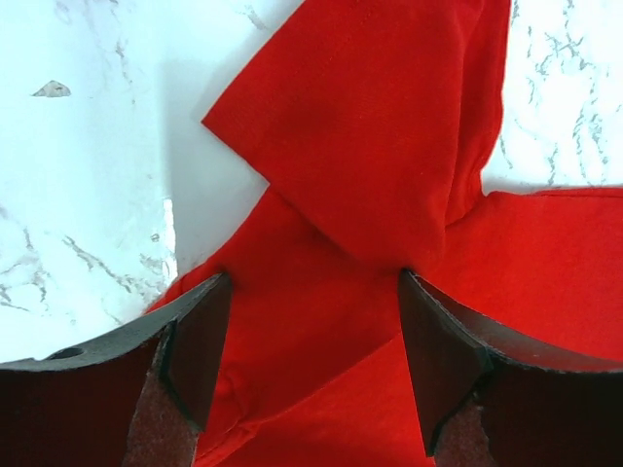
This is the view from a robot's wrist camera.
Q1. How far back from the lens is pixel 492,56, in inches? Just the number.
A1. 5.8

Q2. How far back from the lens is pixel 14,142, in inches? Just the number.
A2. 5.3

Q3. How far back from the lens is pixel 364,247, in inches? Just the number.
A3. 6.0

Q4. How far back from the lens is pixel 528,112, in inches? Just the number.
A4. 6.5

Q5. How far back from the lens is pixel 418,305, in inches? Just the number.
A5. 4.7

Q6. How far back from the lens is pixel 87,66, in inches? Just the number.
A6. 5.2

